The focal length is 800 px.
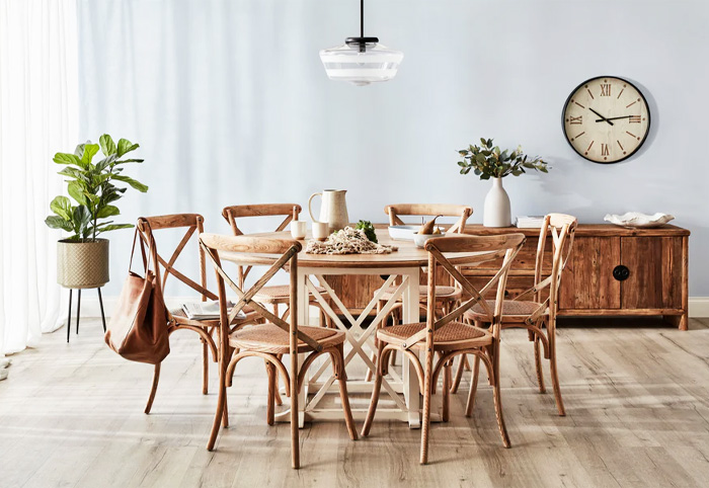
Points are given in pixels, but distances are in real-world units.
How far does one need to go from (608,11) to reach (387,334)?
311 cm

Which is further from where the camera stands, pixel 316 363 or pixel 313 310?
pixel 313 310

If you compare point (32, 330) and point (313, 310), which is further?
point (313, 310)

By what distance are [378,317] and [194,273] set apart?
7.82ft

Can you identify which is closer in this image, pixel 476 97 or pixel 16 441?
pixel 16 441

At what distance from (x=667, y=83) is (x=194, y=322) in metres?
3.45

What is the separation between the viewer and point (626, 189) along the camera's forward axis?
16.9ft

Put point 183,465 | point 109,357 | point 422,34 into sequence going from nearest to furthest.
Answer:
1. point 183,465
2. point 109,357
3. point 422,34

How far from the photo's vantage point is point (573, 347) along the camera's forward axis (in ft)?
14.4

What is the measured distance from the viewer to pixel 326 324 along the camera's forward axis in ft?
13.9

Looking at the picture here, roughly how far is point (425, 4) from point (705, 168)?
6.74 feet

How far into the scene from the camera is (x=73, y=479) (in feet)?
8.61

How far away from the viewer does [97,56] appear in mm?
5117

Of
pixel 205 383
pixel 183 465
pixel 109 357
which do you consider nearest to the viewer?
pixel 183 465

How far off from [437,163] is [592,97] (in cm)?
105

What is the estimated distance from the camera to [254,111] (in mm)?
5125

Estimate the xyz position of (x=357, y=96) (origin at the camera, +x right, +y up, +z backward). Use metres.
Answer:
(0.02, 0.94, -5.12)

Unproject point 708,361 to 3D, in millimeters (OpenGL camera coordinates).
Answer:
(1794, -598, -4066)

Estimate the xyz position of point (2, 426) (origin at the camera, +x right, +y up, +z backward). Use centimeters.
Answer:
(-138, -71, -313)

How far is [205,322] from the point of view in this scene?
3.19 m

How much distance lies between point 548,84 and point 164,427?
3273 millimetres

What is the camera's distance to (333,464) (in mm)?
2748

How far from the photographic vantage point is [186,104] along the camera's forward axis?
16.8 ft
